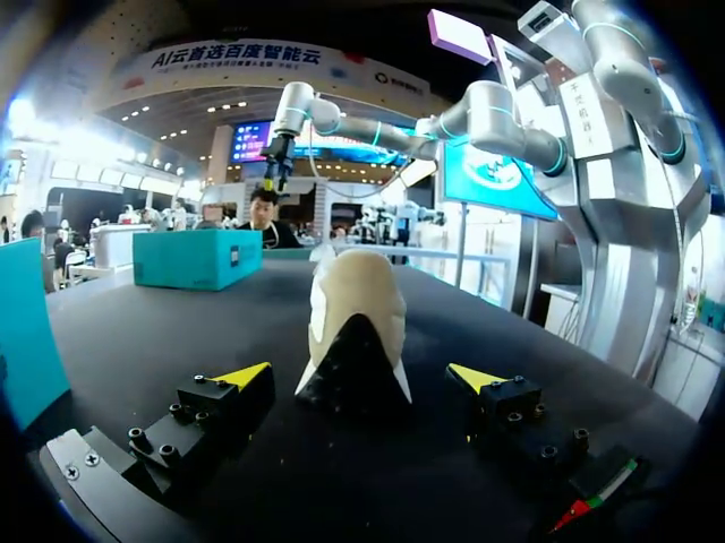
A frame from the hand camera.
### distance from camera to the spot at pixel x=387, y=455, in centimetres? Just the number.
12.3

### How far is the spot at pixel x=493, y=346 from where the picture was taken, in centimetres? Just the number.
28.7

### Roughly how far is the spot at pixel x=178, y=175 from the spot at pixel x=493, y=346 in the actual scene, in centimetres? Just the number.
835.5

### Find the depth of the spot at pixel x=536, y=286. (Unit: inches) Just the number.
67.3

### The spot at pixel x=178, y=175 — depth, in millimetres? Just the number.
5333

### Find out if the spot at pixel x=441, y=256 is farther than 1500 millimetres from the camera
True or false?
true

